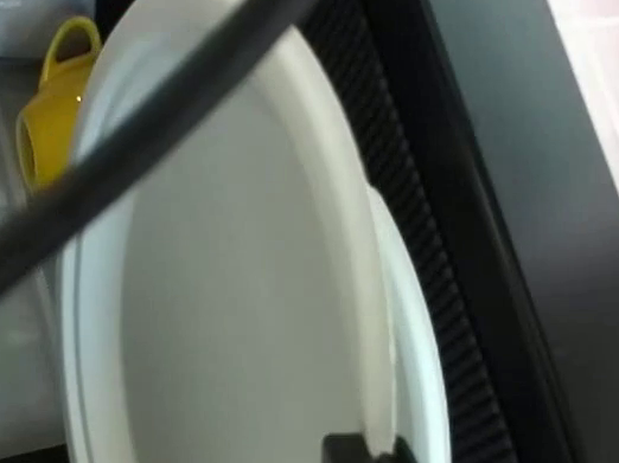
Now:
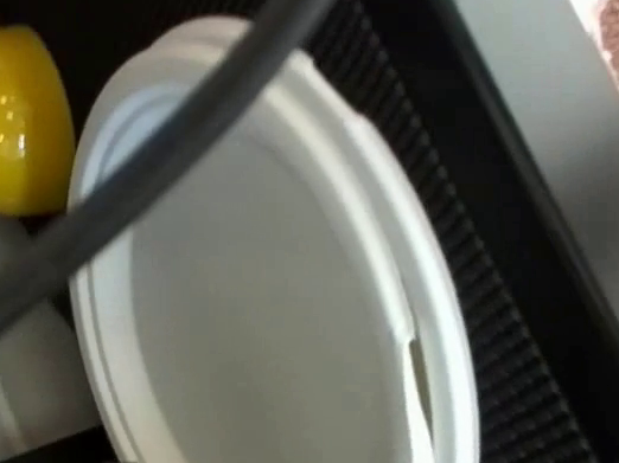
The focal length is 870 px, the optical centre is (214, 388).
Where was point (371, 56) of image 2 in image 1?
[397, 153]
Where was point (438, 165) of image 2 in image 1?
[440, 260]
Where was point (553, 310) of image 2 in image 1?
[518, 406]
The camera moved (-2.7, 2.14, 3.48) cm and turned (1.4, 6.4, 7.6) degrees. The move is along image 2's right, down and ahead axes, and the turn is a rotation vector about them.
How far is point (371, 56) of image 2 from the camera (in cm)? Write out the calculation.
Same point in image 1: (397, 153)
Lens distortion: small
With the camera's turn undone = (397, 153) rotated by (-1.4, -6.4, -7.6) degrees = (267, 164)
Disparity in y = 164 - 56 = 108 px
Pixels from centre = 164 - 388 = -224 px
Depth = (focal length · move down - pixels from centre · move ahead) / disparity = (870 · 2.14 - (-224) · 3.48) / 108 = (1861.8 - (-779.52)) / 108 = 2641.32 / 108 = 24.5 cm
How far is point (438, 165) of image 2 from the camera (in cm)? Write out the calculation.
Same point in image 1: (440, 260)
Lens distortion: small
With the camera's turn undone = (440, 260) rotated by (-1.4, -6.4, -7.6) degrees = (322, 262)
Disparity in x = 322 - 438 = -116 px
Pixels from centre = 322 - 214 = 108 px
Depth = (focal length · move right - pixels from centre · move ahead) / disparity = (870 · (-2.7) - 108 · 3.48) / (-116) = (-2349 - 375.84) / (-116) = -2724.84 / (-116) = 23.5 cm
